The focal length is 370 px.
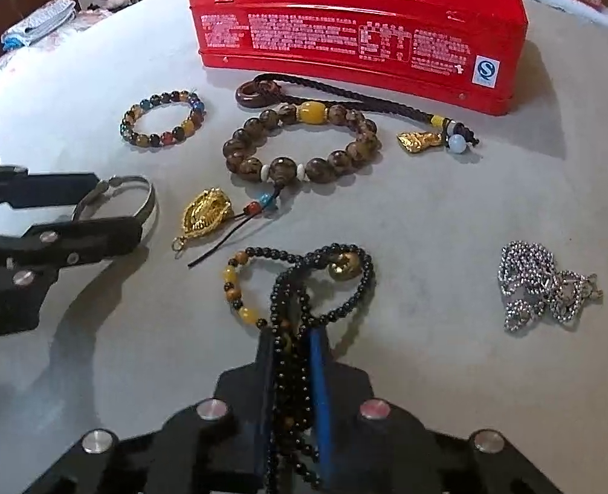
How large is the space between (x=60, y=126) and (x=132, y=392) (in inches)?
9.42

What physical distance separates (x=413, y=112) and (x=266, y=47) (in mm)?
119

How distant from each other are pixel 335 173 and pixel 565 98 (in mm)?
220

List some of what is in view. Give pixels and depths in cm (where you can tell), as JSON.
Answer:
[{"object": "red tin", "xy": [364, 11], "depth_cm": 19.4}, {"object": "black bead necklace", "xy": [321, 277]}]

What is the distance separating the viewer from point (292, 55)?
23.9cm

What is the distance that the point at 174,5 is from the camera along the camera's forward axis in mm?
445

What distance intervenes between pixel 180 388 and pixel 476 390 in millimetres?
101

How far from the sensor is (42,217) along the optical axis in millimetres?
176

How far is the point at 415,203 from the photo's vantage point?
16.2 cm

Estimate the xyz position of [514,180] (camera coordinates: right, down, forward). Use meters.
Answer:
(0.110, -0.035, 0.169)

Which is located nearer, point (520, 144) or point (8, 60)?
point (520, 144)

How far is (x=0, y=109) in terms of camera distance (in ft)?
1.012

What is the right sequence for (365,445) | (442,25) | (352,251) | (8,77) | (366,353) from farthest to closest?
1. (8,77)
2. (442,25)
3. (352,251)
4. (366,353)
5. (365,445)

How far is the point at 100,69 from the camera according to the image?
1.010 feet

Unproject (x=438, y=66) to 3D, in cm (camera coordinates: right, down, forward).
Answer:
(8.5, -11.3, 20.2)

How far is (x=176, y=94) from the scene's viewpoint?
0.236m

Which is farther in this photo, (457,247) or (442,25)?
(442,25)

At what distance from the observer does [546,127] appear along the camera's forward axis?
19.9 centimetres
